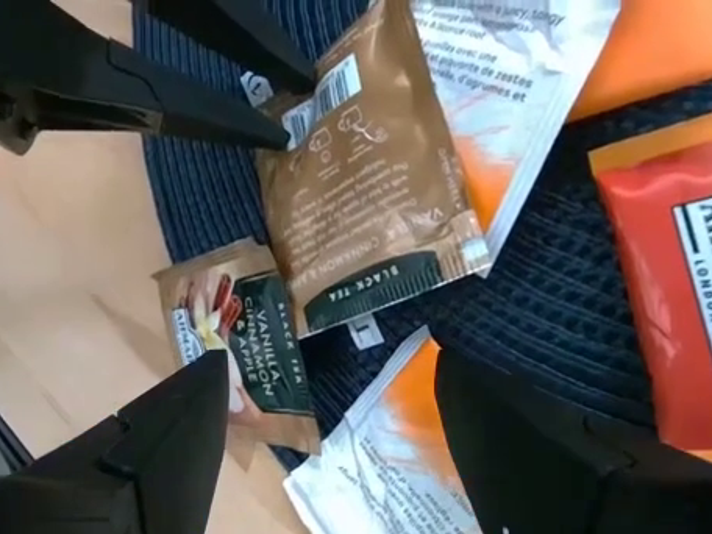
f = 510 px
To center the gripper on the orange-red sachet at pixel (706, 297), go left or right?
Right.
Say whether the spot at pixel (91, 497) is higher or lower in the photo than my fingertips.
Lower.
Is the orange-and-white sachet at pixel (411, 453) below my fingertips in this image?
Yes.
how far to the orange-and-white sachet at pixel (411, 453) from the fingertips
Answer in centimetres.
Roughly 5 cm.
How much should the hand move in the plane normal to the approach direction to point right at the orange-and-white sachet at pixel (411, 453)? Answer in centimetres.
2 cm to the right, 4 cm down.
